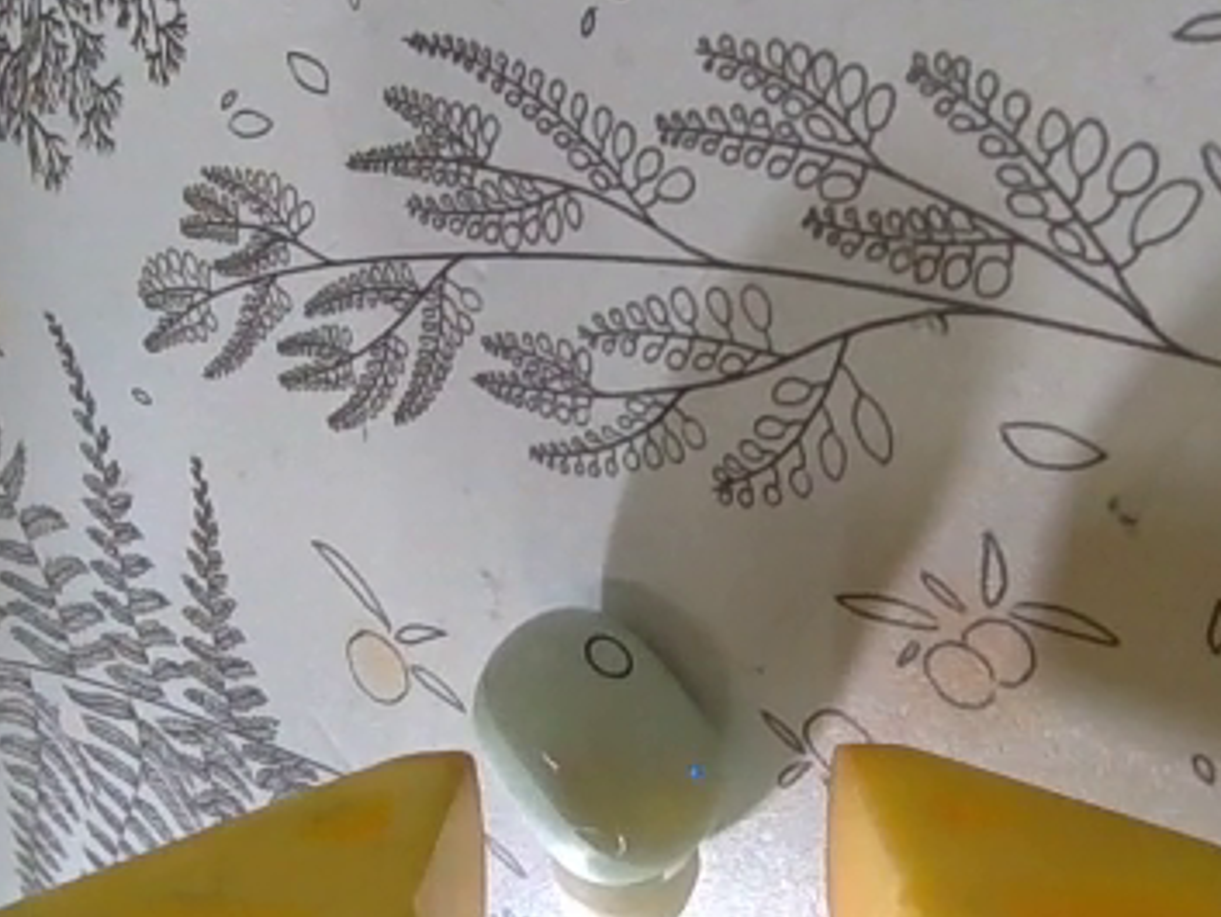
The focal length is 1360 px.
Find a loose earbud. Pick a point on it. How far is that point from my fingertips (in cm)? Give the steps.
Where the fingertips would meet: at (656, 814), depth ≈ 9.3 cm
Loose earbud: at (600, 745), depth ≈ 10.0 cm
Forward = object depth − fingertip depth = 10.0 − 9.3 = 0.7 cm
Right of the fingertips ≈ -0.4 cm
Down from the fingertips ≈ -0.3 cm
Distance = √(forward² + right² + down²) = √(0.7² + (-0.4)² + (-0.3)²) = 0.9 cm
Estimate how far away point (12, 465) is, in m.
0.170
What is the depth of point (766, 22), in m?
0.090
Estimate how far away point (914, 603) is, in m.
0.094
